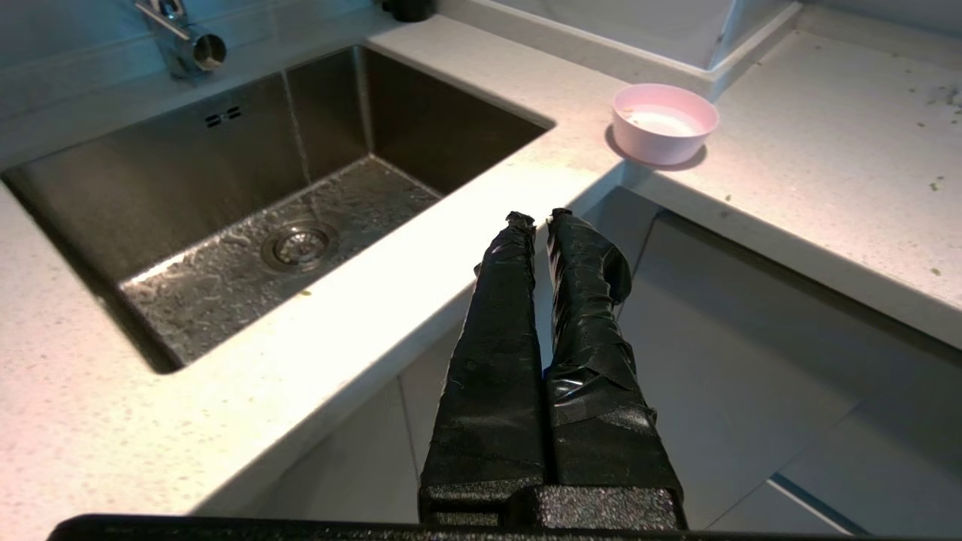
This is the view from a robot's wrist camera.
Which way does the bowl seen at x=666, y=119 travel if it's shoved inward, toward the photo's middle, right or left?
left
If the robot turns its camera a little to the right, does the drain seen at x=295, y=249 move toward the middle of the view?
no
